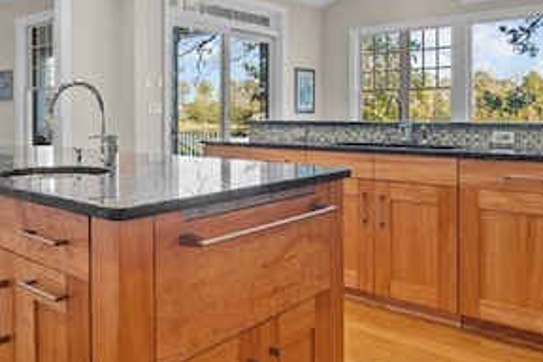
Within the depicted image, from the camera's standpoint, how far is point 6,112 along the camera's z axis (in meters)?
6.76

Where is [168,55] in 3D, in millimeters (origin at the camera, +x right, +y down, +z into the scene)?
(-1112, -1351, 5645)

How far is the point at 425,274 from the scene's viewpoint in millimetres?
3016

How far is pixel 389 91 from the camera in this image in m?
8.64

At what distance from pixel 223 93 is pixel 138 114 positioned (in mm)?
1796

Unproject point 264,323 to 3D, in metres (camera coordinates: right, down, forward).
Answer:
(-0.03, 0.38, 1.54)

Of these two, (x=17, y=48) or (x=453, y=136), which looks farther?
(x=17, y=48)

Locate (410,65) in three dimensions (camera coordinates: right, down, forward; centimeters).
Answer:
(201, -177, 847)

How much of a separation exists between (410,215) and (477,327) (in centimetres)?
61

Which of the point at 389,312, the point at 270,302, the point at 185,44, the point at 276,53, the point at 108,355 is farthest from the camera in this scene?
the point at 276,53

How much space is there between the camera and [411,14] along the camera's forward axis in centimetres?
828

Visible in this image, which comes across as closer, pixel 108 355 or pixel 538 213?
pixel 108 355

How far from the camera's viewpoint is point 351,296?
3349 millimetres

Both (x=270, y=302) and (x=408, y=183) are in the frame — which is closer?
(x=270, y=302)

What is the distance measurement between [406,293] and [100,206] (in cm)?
230

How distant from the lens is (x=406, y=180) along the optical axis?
9.84 ft

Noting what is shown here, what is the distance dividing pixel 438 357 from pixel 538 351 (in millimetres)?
491

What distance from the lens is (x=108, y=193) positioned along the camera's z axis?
129 centimetres

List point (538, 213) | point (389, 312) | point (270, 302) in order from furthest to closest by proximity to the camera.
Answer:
1. point (389, 312)
2. point (538, 213)
3. point (270, 302)

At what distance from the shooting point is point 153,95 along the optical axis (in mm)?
5486

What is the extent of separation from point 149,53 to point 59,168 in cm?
370

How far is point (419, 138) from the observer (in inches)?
141

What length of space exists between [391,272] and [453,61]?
5773 mm
